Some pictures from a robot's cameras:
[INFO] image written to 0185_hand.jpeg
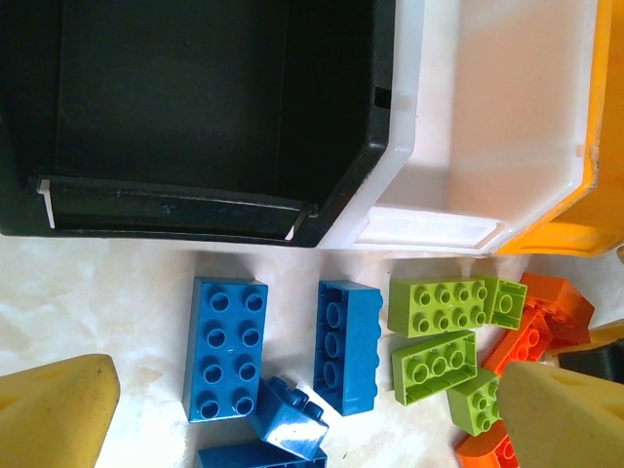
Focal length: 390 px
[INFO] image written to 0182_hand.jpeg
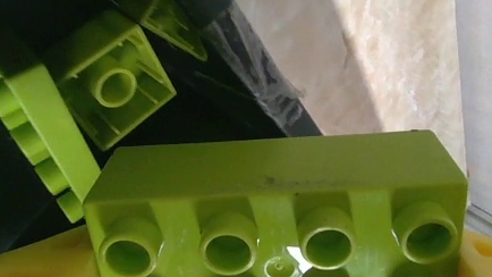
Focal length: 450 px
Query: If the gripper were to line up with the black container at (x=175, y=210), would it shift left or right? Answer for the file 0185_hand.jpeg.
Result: left
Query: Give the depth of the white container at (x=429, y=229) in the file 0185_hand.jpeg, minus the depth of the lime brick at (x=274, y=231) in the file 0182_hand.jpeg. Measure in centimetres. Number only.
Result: 12.5
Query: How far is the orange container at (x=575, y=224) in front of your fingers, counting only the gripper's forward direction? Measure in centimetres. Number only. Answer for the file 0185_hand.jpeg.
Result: 16.1
